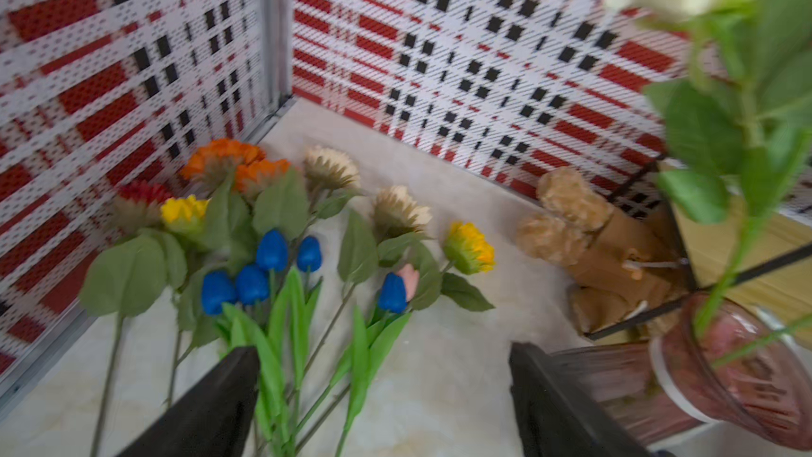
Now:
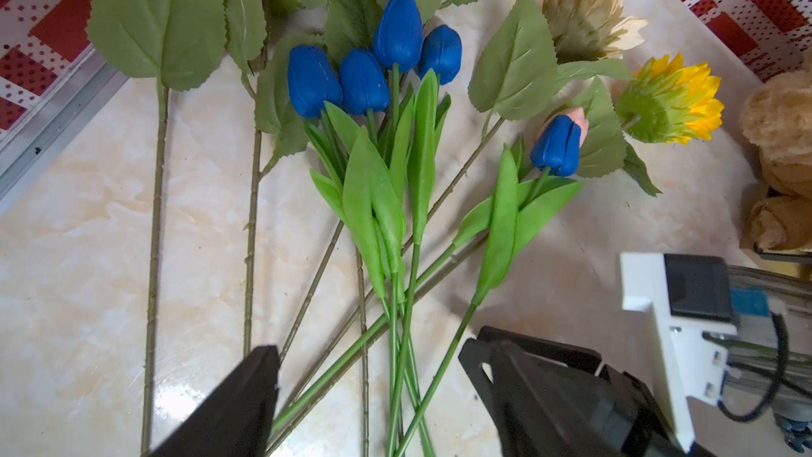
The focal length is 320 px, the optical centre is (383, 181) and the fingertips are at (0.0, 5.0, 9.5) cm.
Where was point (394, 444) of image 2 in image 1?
out of view
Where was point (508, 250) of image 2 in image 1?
[363, 381]
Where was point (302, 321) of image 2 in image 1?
out of view
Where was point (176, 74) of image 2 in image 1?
[131, 306]
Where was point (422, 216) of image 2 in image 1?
[300, 367]
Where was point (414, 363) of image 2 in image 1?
out of view
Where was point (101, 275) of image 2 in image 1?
out of view
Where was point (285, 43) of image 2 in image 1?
[201, 272]
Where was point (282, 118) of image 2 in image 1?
[198, 319]
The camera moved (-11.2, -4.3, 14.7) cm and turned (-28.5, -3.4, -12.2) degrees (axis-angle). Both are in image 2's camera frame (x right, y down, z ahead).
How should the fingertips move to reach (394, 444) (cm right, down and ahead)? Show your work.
In image 1: out of view, so can't triangulate
Depth by eye ≈ 22.1 cm
Right of the camera ≈ 0.8 cm
Down from the camera ≈ 17.1 cm
Offset = (right, down, depth) − fingertips = (0.8, 17.1, 22.1) − (0.0, 5.0, 9.5) = (0.8, 12.1, 12.6) cm
Between the fingers? no
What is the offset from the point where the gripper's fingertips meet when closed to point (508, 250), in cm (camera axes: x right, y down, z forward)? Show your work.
In image 1: (363, 381)
Lens distortion: small
Corrected for the turn = (363, 381) rotated by (28.5, 3.4, 12.2) degrees = (364, 196)
Parallax in x = 364 − 508 = -144 px
Pixels from centre = 364 − 383 = -19 px
Depth = (focal length × move right − pixels from centre × move ahead) ÷ parallax = (320 × (-11.2) − (-19) × 14.7) ÷ (-144) = (-3584 − (-279.3)) ÷ (-144) = -3304.7 ÷ (-144) = 22.9 cm
Right of the camera ≈ 9.0 cm
Down from the camera ≈ 4.7 cm
Offset = (right, down, depth) − fingertips = (9.0, 4.7, 22.9) − (0.0, 5.0, 9.5) = (9.0, -0.3, 13.4) cm
Between the fingers? no
